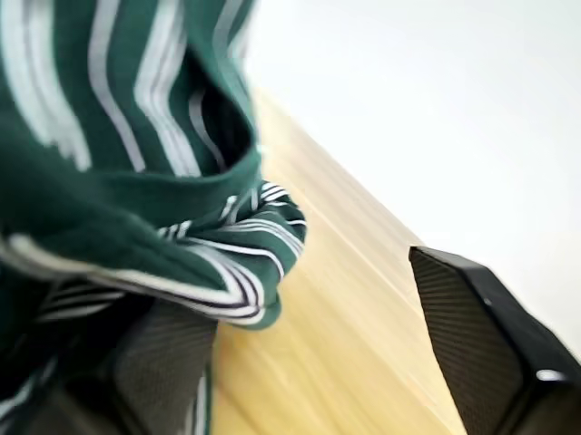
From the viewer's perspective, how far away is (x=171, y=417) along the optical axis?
0.064m

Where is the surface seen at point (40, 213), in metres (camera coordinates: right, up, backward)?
(-0.063, 0.005, -0.067)

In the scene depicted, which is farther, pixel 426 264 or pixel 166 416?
pixel 426 264

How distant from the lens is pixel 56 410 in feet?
0.141

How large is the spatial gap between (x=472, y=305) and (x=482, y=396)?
0.065 ft

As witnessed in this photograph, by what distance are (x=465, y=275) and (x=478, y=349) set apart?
16 mm

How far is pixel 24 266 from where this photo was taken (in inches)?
2.82

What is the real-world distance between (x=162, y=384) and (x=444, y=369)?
0.236 feet

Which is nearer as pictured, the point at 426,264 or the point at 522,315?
the point at 522,315

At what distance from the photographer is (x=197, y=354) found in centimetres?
7.3

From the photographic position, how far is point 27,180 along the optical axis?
0.213 feet

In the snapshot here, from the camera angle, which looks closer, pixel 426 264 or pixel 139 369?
pixel 139 369

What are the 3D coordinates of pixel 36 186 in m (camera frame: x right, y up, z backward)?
(-0.062, 0.011, -0.065)

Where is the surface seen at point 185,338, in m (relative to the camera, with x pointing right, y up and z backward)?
(-0.028, -0.027, -0.069)

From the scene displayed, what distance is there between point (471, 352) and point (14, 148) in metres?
0.118

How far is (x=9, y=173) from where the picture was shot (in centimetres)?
6.4

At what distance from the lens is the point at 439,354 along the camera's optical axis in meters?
0.079

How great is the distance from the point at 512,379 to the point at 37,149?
115mm

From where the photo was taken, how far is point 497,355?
56 millimetres

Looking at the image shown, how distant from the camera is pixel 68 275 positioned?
0.239 feet
